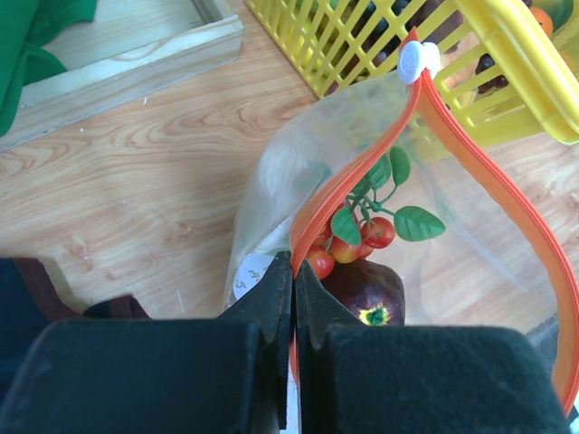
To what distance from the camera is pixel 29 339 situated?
0.248m

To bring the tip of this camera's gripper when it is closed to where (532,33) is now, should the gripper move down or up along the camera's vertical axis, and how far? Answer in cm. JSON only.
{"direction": "up", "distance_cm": 11.3}

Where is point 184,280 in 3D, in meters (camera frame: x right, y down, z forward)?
(-0.106, 0.058, 0.336)

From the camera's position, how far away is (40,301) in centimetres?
26.8

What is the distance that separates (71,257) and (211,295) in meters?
0.127

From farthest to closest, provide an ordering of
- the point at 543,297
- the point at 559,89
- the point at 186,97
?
the point at 543,297 > the point at 186,97 > the point at 559,89

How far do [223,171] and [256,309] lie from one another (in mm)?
291

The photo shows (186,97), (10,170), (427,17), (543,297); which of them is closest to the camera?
(427,17)

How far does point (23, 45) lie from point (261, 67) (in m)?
0.215

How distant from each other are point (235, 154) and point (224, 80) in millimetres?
83

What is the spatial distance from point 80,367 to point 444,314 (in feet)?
1.458

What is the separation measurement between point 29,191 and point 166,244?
0.124 meters

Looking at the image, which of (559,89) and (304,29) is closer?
(559,89)

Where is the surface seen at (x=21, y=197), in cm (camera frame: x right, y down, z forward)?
(-23.9, -2.0, 30.4)

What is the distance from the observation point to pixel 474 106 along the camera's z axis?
24.2 centimetres

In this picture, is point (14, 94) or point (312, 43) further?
point (312, 43)

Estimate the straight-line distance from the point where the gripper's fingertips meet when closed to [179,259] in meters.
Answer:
0.218

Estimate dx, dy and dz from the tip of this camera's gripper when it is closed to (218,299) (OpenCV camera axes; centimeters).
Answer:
(-7.4, 5.9, 19.4)

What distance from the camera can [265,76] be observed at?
1.288 feet

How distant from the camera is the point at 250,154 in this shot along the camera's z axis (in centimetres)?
37.4

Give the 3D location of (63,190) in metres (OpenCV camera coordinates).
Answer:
(-0.209, -0.027, 0.315)

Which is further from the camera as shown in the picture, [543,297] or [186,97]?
[543,297]

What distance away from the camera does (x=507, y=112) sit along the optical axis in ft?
0.732

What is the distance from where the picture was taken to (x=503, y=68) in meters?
0.197

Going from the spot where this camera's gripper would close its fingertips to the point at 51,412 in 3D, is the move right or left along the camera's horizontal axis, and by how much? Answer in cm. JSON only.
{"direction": "left", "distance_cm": 2.0}

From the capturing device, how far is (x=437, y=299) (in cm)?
41.8

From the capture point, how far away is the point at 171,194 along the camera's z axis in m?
0.344
